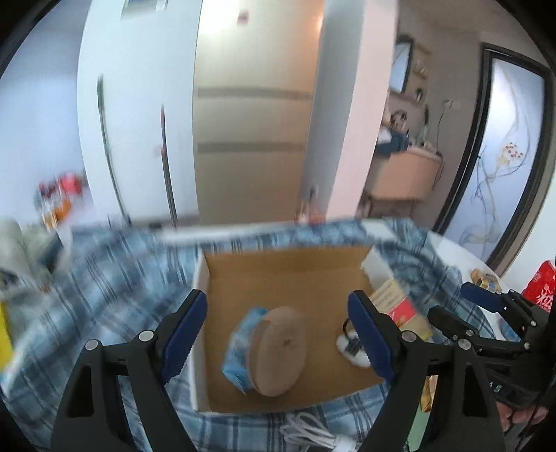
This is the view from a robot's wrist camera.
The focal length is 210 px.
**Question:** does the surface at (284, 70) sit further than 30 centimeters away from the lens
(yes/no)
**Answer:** yes

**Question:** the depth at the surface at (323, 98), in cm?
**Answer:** about 117.5 centimeters

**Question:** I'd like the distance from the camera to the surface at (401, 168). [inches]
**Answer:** about 49.6 inches

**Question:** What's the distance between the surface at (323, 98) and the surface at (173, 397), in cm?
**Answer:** about 152.4 centimeters

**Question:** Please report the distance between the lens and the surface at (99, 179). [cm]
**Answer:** about 112.6 centimeters

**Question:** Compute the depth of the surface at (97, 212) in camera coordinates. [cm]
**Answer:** about 125.7 centimeters

